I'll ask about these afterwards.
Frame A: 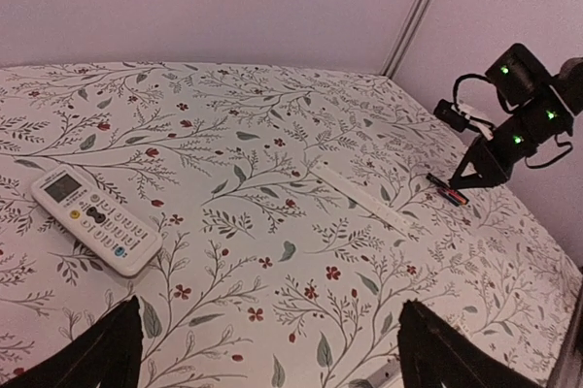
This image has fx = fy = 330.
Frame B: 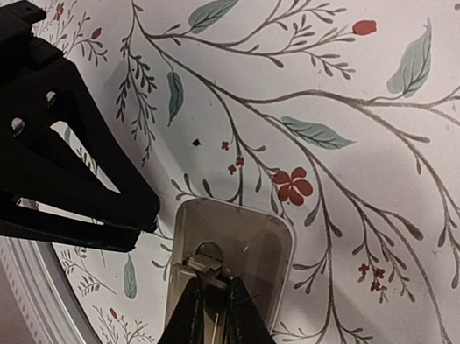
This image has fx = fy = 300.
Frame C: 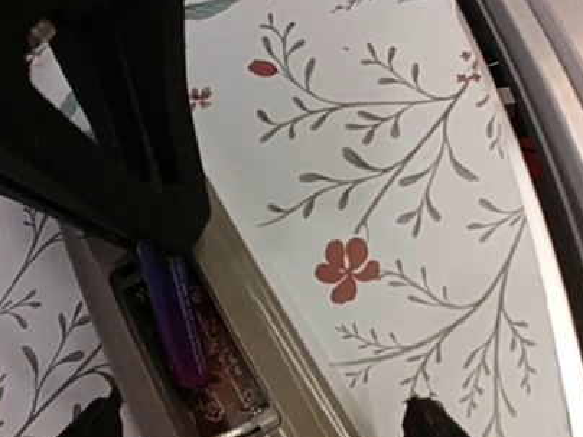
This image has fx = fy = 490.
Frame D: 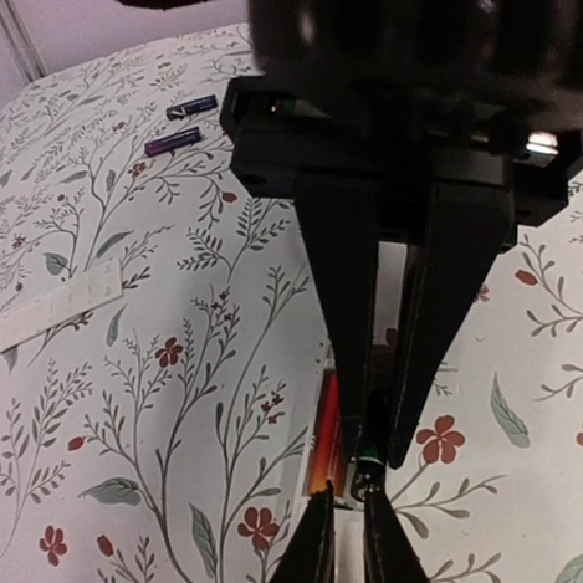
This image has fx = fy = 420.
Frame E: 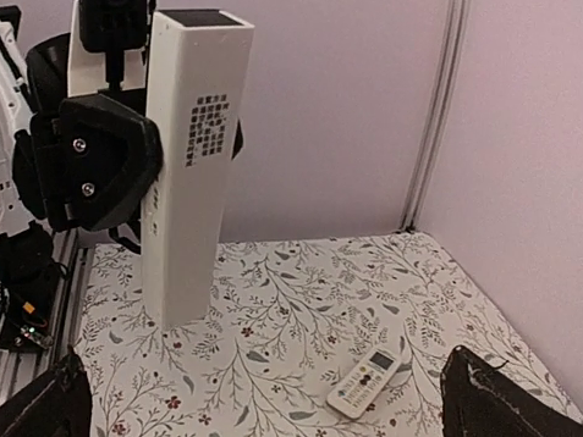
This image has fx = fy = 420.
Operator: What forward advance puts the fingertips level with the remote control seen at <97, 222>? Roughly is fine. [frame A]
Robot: Around 5 in forward.
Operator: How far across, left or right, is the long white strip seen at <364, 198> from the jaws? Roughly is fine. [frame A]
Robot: Roughly 5 in right.
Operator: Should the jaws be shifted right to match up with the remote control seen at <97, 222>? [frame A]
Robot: nope
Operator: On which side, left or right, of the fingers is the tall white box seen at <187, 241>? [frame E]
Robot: I'm going with left.
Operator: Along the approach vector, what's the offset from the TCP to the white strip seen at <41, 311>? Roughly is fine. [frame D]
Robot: It's 4 in.
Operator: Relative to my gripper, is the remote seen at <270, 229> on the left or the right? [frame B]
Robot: I'd say right.
